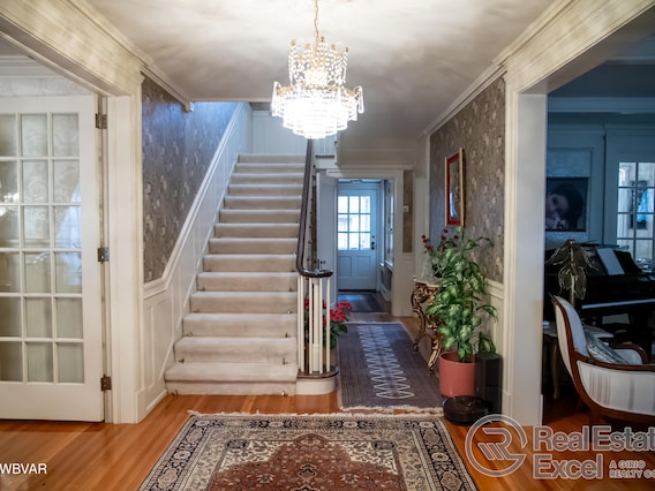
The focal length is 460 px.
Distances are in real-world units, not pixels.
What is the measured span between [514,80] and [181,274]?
308 centimetres

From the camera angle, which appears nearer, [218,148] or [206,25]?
[206,25]

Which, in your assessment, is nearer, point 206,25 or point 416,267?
point 206,25

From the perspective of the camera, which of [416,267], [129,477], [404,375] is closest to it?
[129,477]

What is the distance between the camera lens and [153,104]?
11.2 ft

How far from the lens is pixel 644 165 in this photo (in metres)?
5.56

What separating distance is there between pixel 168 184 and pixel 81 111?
2.95 feet

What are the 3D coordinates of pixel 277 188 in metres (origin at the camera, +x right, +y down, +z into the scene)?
(-0.66, -0.75, 5.98)

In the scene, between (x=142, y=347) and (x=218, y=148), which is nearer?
(x=142, y=347)

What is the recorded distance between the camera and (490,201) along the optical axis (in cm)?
350

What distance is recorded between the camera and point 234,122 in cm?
646

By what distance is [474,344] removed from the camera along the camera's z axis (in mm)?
3653

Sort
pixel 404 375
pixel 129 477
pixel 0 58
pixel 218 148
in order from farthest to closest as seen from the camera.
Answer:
pixel 218 148
pixel 404 375
pixel 0 58
pixel 129 477

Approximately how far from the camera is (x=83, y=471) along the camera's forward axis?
246cm

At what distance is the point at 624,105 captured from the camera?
4.81 meters

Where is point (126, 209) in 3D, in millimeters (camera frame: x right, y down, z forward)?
(-1358, -245, 3058)

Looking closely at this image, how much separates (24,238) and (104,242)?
562 millimetres

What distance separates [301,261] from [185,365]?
51.1 inches

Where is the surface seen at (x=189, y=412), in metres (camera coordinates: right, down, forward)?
(-1.00, 1.20, 3.28)

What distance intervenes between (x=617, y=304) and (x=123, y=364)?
13.8 feet

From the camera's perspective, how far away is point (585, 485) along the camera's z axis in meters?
2.37

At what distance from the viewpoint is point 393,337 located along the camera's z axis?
18.1 feet

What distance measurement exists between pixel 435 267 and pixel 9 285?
3437 mm
